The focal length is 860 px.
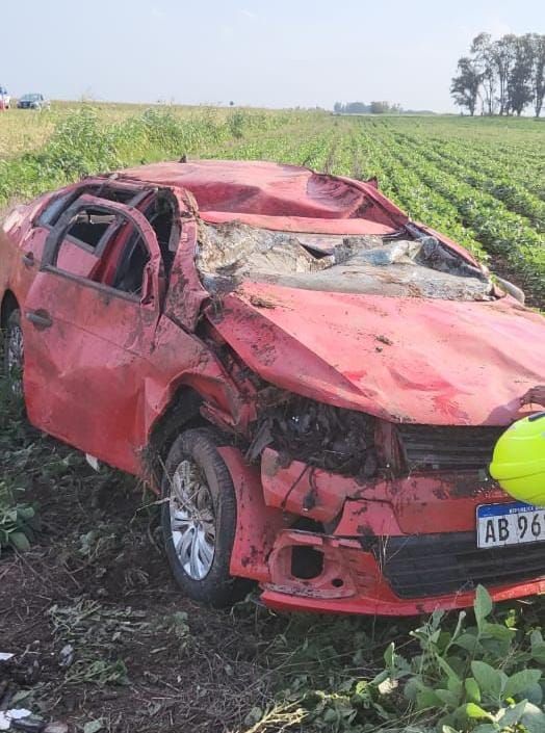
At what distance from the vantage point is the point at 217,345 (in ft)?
12.1

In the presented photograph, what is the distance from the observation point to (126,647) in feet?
10.8

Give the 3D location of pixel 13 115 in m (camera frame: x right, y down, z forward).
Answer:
(-9.02, -8.71, 29.73)

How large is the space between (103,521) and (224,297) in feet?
4.80

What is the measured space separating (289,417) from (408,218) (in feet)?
8.67

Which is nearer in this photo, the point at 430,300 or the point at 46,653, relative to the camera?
the point at 46,653

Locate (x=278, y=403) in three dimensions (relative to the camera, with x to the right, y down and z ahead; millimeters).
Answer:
(23, 151, 3453)

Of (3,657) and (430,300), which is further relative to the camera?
(430,300)

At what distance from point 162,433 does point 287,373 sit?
38.4 inches

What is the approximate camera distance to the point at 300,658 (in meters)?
3.16

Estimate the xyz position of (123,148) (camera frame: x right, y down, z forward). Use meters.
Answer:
(-3.89, -5.69, 22.30)

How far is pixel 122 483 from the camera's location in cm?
479

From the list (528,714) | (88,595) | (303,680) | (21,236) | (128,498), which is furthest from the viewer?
(21,236)

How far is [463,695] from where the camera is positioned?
2529mm

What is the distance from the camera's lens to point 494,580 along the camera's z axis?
3.20m

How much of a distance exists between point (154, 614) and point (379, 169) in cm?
2441

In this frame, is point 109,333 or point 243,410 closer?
point 243,410

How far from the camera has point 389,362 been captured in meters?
3.37

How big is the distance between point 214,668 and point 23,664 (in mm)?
714

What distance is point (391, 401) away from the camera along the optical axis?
3.10 meters

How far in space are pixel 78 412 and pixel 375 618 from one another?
6.59ft

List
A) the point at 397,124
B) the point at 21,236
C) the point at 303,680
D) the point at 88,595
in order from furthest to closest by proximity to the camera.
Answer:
1. the point at 397,124
2. the point at 21,236
3. the point at 88,595
4. the point at 303,680

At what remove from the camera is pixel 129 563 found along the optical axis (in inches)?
156
